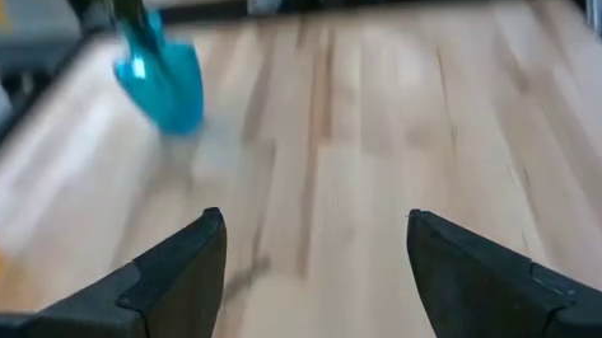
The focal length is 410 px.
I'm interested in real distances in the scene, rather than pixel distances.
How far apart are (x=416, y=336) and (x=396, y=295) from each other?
0.103 ft

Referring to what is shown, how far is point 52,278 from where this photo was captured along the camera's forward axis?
35.8cm

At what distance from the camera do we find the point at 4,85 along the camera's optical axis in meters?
0.57

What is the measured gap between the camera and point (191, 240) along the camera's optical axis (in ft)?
0.28

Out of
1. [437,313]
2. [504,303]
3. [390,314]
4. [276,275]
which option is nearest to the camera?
[504,303]

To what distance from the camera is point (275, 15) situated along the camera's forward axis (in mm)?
640

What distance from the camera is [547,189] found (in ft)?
1.16

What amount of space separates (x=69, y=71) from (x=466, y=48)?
57.6 centimetres

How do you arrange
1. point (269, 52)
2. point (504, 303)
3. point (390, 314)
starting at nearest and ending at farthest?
point (504, 303)
point (390, 314)
point (269, 52)

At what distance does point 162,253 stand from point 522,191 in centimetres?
35.1

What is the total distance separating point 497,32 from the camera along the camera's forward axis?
526 mm

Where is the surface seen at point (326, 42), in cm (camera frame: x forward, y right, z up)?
(56.8, 3.5, 17.6)

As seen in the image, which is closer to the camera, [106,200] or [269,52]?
[106,200]

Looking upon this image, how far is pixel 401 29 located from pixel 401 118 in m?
0.18

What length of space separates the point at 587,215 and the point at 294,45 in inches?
15.64

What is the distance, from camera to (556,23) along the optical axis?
1.705 ft

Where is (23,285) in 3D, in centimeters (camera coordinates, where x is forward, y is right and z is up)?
(35.6, -24.8, -10.4)

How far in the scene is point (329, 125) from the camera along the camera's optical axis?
449 millimetres

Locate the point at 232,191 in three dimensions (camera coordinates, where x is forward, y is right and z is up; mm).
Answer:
(402, -68, -22)

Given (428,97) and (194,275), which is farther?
(428,97)

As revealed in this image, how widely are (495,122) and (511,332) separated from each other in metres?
0.39

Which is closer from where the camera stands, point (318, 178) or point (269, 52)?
point (318, 178)

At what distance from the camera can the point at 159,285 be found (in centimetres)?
6.5
